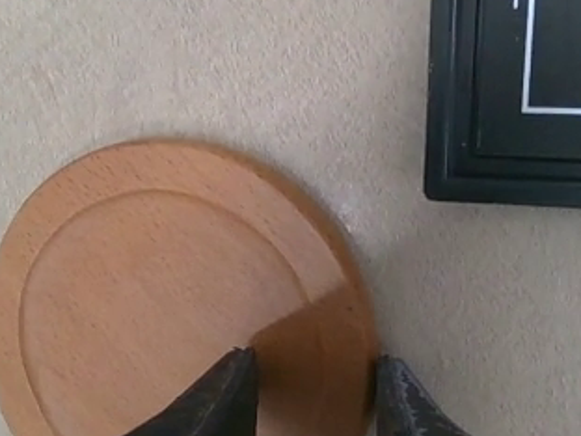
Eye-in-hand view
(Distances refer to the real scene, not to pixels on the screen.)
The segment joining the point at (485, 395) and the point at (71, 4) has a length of 12 cm.
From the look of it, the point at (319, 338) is 15 cm from the camera.
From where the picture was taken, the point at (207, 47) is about 15 cm away.
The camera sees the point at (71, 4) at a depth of 16 cm.
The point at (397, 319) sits 15 cm from the camera.
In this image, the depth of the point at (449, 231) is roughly 14 cm.
